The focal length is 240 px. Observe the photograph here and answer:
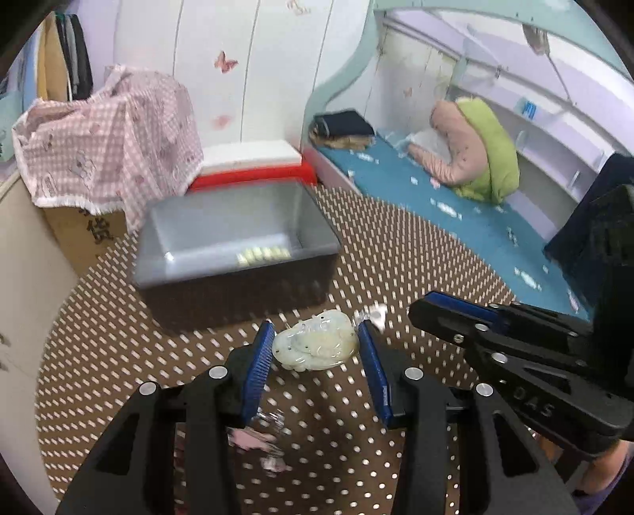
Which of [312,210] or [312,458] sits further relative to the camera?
[312,210]

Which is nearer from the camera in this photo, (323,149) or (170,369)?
(170,369)

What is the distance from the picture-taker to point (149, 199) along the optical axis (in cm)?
55.3

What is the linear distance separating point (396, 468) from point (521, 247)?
1313 mm

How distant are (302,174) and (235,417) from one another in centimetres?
127.9

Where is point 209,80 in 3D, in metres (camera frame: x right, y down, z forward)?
(-0.577, -0.980, 0.920)

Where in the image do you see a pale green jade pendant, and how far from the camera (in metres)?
(314,347), 0.114 metres

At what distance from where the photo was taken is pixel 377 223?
0.312 m

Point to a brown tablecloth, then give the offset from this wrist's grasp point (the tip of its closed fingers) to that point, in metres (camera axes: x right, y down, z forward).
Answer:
(415,253), offset (0.119, -0.050, 0.152)

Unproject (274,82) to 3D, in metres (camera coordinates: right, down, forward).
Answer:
(-0.246, -1.032, 1.083)

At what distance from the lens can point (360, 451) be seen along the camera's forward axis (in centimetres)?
13.2

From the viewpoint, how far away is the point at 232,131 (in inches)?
47.59

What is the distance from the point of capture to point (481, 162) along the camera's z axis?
1.024 metres

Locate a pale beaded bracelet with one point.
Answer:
[262, 254]

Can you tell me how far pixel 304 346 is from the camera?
0.375 ft

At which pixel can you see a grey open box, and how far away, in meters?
[234,253], 0.236 meters

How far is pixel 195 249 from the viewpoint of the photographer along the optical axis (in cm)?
22.8

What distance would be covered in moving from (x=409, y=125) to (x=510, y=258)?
1299mm

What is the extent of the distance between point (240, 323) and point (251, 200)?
0.360 ft

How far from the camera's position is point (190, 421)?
5.2 centimetres

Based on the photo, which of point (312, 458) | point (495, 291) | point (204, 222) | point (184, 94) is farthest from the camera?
point (184, 94)
